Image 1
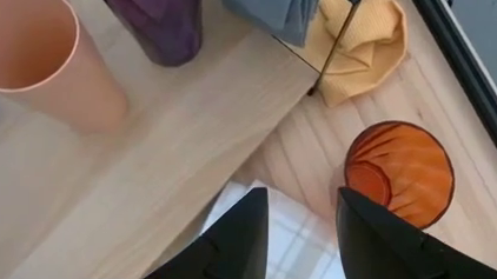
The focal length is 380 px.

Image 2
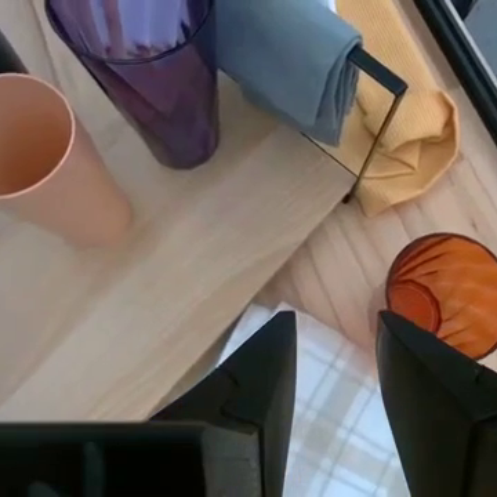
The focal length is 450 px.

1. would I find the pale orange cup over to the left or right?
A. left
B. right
A
